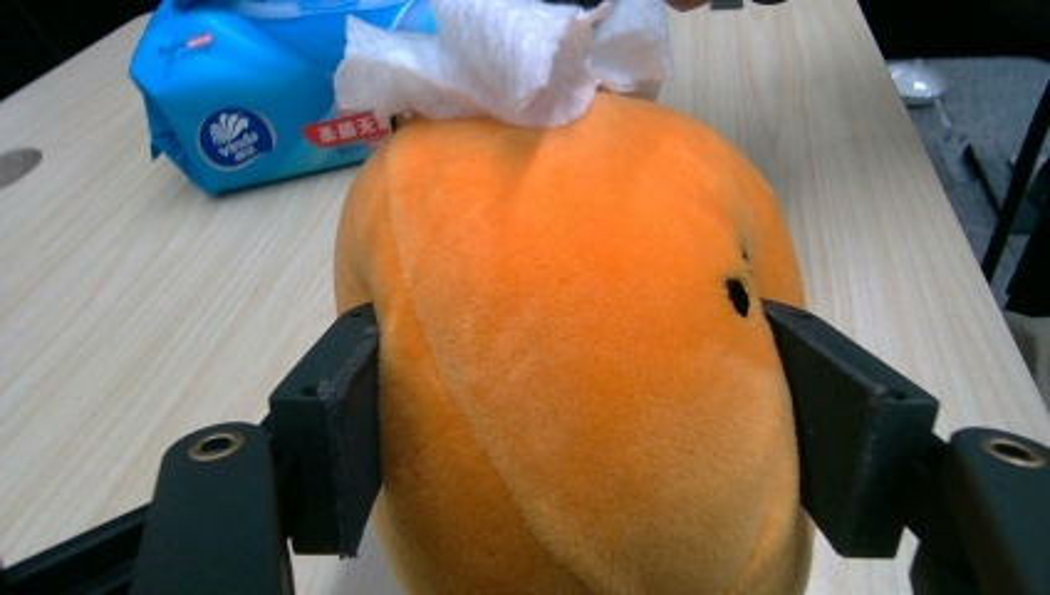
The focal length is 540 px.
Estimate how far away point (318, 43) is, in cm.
24.5
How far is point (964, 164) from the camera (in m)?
1.201
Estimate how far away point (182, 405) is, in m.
0.198
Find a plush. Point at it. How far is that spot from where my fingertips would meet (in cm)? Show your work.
Where the fingertips would meet: pixel (570, 333), depth ≈ 11.4 cm
Plush: pixel (565, 254), depth ≈ 8.0 cm
Ahead = object depth − fingertip depth = 8.0 − 11.4 = -3.4 cm
Right of the fingertips ≈ -0.4 cm
Down from the fingertips ≈ -1.4 cm
Distance = √(ahead² + right² + down²) = √((-3.4)² + (-0.4)² + (-1.4)²) = 3.7 cm
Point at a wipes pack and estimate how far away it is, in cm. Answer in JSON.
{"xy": [234, 60], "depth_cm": 24.3}
